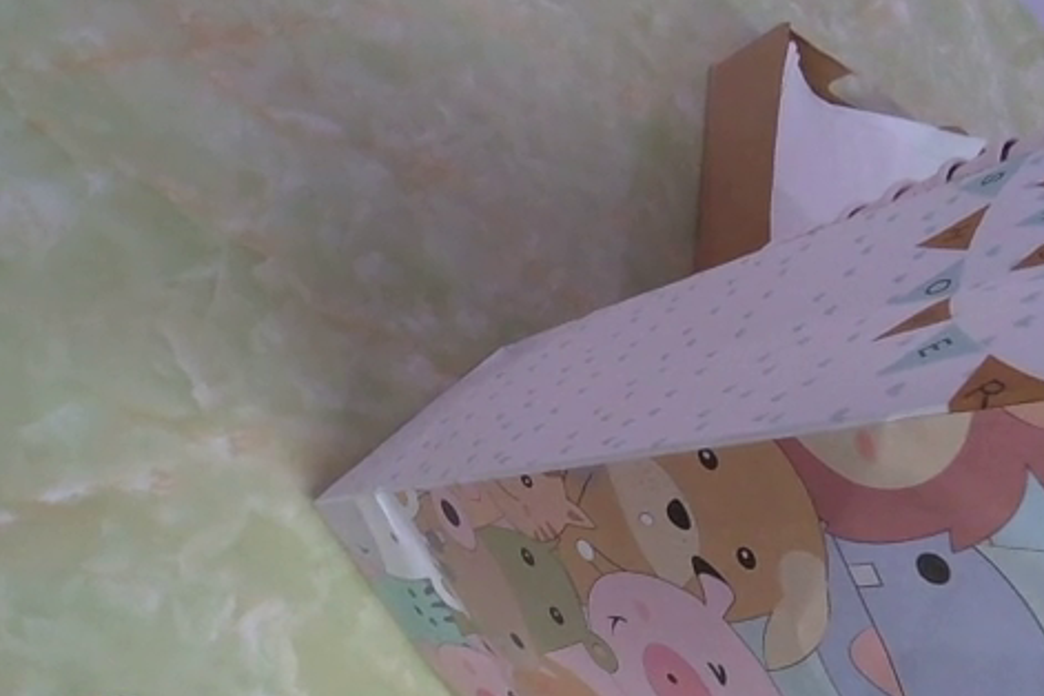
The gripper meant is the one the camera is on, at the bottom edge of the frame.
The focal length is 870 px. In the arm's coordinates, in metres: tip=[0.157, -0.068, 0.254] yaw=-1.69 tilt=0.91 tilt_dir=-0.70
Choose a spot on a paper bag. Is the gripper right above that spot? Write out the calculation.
Paper bag: at (739, 548)
Where the gripper would land: (155, 630)
Error right in the image: about 0.069 m
Error up in the image: about 0.021 m
Image right, in the arm's axes = (cos(yaw), sin(yaw)) = (cos(-1.69), sin(-1.69)) = (-0.119, -0.993)
Image up, in the arm's axes = (-sin(yaw), cos(yaw)) = (0.993, -0.119)
Move = error right * image right + error up * image up = 0.069 * (-0.119, -0.993) + 0.021 * (0.993, -0.119) = (0.013, -0.071) m
Target = tip + move = (0.157, -0.068) + (0.013, -0.071) = (0.170, -0.139) m
Distance to move = sqrt(0.013^2 + (-0.071)^2) = 0.072 m
Lined up (within 0.02 m)? 0.072 >= 0.02, so no
